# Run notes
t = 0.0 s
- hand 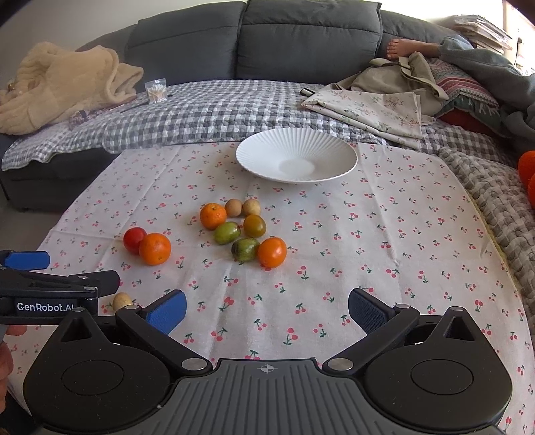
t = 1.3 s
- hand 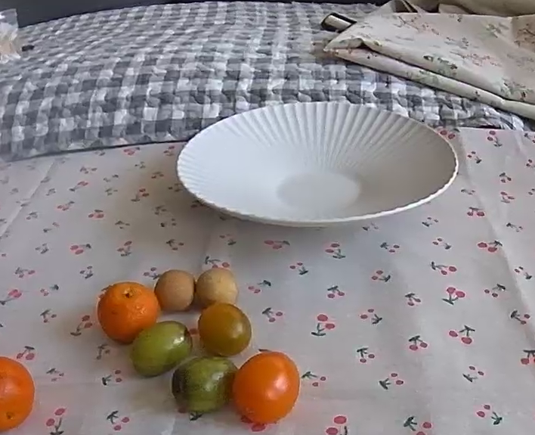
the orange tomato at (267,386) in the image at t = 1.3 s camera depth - 0.27 meters
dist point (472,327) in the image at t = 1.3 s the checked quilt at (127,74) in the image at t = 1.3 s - 0.46 meters
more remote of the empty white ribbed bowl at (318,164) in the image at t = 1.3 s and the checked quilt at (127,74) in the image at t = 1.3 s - the checked quilt
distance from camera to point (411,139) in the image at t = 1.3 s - 0.48 meters
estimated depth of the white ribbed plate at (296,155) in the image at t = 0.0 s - 0.48 meters
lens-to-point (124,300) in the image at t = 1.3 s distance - 0.33 meters
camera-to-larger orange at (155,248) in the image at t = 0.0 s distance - 0.29 meters
